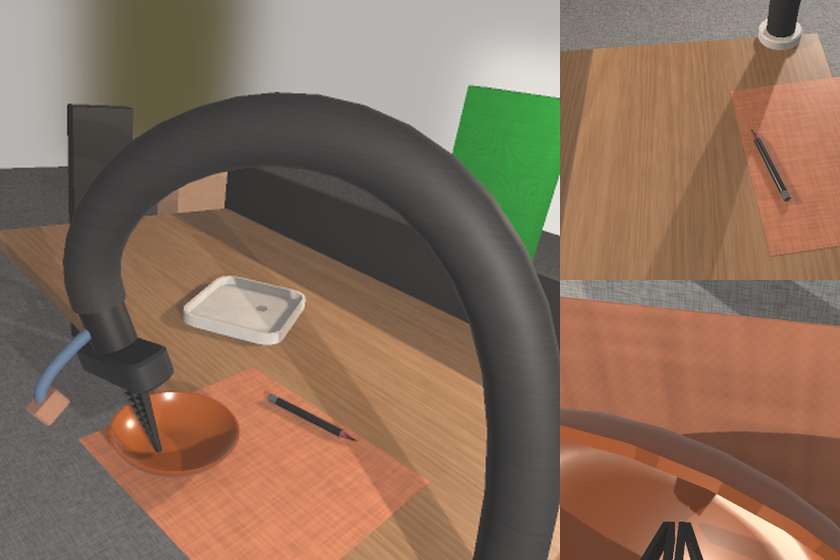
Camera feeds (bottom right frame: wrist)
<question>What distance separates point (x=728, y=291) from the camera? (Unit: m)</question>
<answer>Approx. 0.873 m</answer>
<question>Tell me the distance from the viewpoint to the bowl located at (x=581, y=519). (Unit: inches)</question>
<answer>Approx. 6.1 in</answer>
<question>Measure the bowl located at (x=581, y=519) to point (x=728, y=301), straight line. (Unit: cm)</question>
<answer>Approx. 77.5 cm</answer>
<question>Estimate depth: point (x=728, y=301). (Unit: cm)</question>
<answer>Approx. 88.6 cm</answer>
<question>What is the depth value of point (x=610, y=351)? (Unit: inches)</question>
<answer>Approx. 4.6 in</answer>
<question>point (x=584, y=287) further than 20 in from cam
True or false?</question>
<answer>True</answer>
